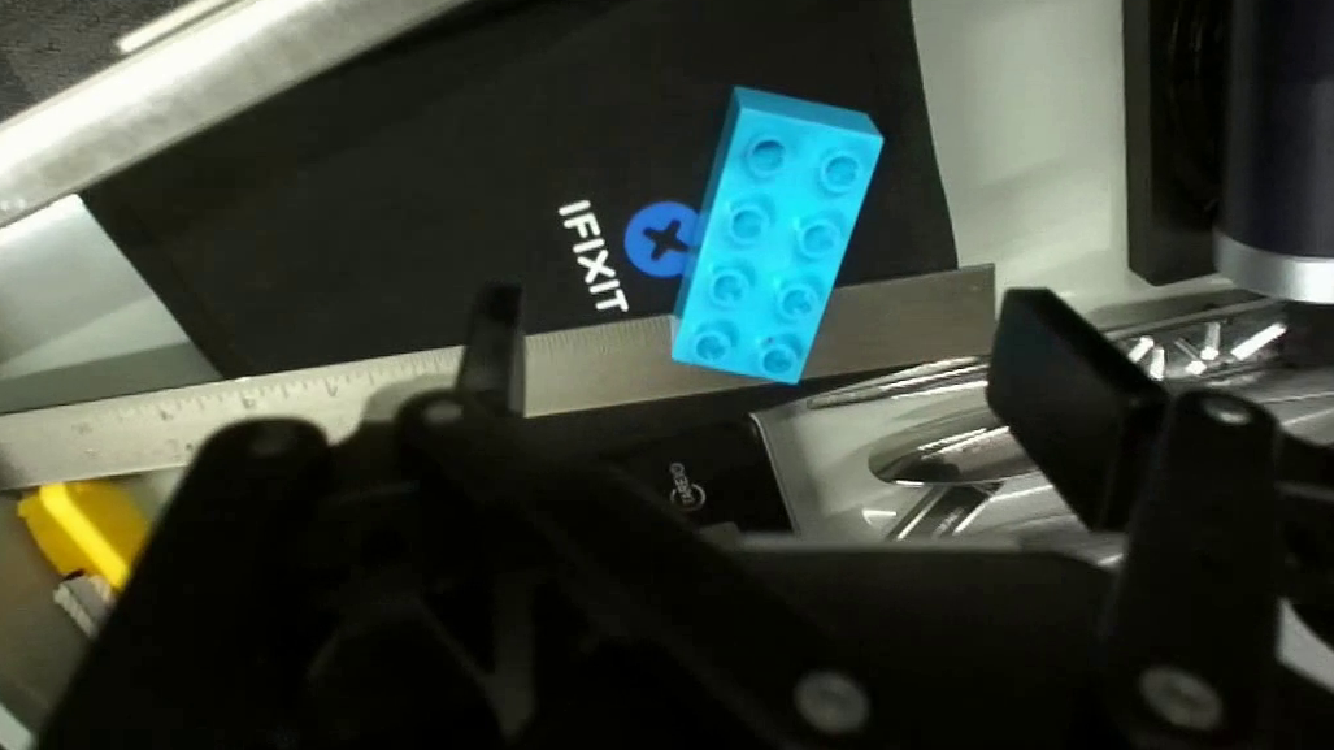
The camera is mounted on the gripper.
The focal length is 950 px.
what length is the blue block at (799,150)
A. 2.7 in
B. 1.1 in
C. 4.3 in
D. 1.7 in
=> A.
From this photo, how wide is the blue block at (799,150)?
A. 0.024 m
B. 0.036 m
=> B.
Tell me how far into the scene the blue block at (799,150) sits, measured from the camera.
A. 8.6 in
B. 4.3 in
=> A.
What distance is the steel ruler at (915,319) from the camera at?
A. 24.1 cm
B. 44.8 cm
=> A.
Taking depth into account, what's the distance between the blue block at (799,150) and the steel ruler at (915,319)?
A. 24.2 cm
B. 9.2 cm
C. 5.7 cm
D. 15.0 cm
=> C.
